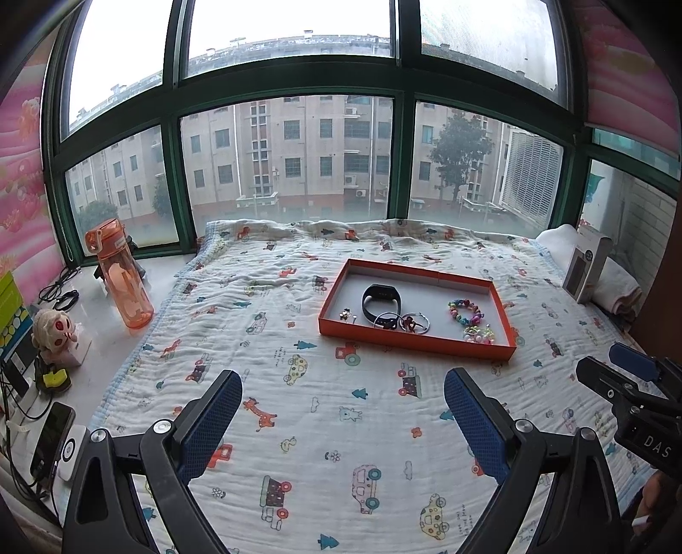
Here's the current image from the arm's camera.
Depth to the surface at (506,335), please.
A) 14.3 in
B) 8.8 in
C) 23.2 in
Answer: A)
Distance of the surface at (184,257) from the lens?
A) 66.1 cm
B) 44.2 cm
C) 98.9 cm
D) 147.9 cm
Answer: A)
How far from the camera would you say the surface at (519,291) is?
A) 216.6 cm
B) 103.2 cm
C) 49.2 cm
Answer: C)
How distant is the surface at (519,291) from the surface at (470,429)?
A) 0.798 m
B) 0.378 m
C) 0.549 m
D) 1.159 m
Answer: C)
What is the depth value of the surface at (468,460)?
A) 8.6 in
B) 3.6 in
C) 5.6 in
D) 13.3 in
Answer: A)
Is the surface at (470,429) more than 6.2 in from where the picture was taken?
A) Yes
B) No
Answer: B)
